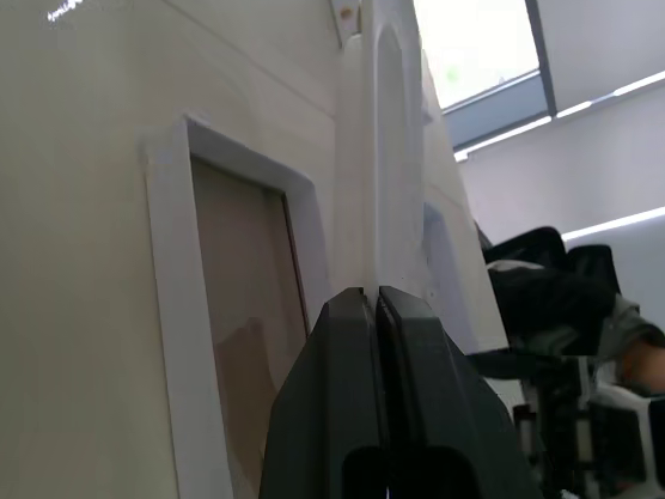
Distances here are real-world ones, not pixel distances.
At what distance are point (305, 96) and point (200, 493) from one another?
9.94 inches

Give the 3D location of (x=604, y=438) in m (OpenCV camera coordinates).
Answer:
(0.135, 0.094, 0.231)

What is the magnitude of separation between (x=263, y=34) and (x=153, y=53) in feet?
0.377

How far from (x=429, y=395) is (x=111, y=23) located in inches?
7.40

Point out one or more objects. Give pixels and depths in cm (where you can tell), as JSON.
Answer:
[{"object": "insert", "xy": [378, 140]}, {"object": "box", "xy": [171, 332], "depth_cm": 15.9}]

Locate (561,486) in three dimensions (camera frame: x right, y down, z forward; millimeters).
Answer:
(117, 122, 238)

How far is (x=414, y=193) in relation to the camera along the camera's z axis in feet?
0.530

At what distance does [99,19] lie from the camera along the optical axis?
0.177 metres

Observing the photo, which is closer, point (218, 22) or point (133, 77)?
point (133, 77)

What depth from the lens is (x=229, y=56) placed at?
249mm

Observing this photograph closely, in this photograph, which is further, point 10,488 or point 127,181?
point 127,181

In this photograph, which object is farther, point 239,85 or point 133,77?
point 239,85

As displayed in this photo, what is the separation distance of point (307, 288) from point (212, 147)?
0.083 metres

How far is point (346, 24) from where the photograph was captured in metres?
0.411

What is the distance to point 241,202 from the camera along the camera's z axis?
0.217 meters

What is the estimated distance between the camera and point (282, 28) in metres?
0.320

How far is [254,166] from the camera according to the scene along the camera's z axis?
0.224m

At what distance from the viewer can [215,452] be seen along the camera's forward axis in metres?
0.151
